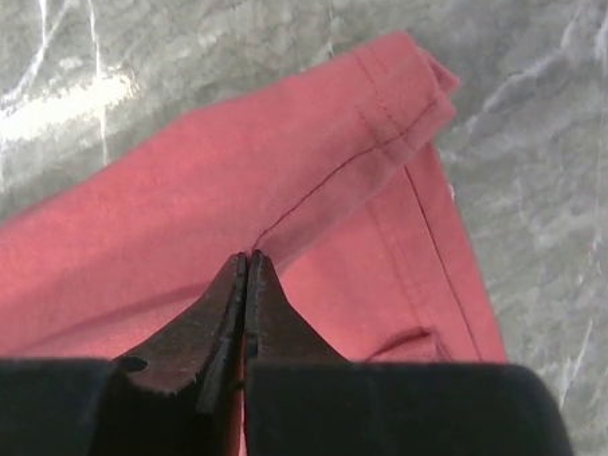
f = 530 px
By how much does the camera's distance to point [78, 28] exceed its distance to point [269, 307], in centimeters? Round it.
11 centimeters

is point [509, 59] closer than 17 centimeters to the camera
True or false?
False

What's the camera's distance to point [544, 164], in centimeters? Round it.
25 centimeters

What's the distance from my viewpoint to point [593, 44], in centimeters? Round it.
23 centimeters

